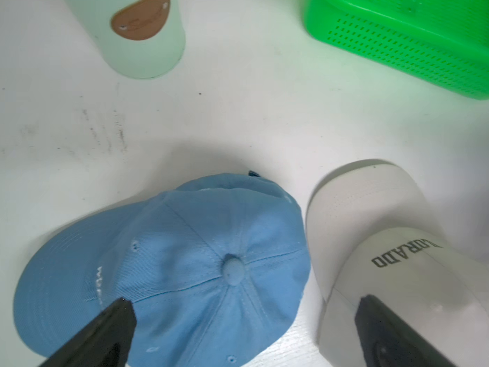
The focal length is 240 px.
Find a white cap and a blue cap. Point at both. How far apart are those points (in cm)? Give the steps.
White cap: at (469, 310), depth ≈ 17.9 cm
Blue cap: at (201, 252), depth ≈ 16.3 cm
Difference across the image ≈ 20.7 cm
Depth difference = 17.9 − 16.3 = 1.6 cm
Straight-line distance = √(difference across the image² + depth difference²) = √(20.7² + 1.6²) = 20.8 cm
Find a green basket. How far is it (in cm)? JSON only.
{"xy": [483, 30], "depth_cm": 37.2}
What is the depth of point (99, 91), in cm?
28.4
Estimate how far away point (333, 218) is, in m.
0.30
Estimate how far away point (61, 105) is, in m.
0.28
